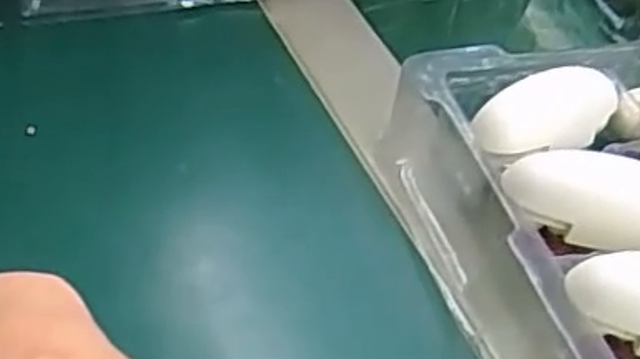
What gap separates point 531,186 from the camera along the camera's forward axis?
29.8 centimetres

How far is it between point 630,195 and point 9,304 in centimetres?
20.2

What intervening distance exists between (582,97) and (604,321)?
94 mm

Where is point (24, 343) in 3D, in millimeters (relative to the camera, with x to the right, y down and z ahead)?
(-51, 28, 160)

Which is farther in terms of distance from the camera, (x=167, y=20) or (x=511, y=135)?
(x=167, y=20)

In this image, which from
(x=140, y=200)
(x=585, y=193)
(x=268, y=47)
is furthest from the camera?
(x=140, y=200)

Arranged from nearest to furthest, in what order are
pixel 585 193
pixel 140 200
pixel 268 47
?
pixel 585 193
pixel 268 47
pixel 140 200

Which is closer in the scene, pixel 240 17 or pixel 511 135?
pixel 511 135

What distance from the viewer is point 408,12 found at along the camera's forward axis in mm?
450

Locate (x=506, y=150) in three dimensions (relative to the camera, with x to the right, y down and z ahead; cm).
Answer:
(6.3, -1.0, 31.6)

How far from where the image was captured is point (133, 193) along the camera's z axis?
42.3 cm

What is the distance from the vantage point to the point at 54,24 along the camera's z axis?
0.38m

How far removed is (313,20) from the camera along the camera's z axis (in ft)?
1.41

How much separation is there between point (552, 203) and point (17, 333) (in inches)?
7.31

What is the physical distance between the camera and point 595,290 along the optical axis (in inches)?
10.59

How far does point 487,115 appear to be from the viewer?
0.32m

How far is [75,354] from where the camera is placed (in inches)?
6.36

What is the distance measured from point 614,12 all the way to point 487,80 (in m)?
0.12

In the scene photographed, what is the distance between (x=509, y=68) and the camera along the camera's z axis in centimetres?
34.4

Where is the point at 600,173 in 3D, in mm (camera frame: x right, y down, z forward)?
(89, -2, 298)

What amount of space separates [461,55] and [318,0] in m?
0.10

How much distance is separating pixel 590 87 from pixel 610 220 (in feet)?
0.19

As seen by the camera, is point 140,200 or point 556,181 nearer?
point 556,181
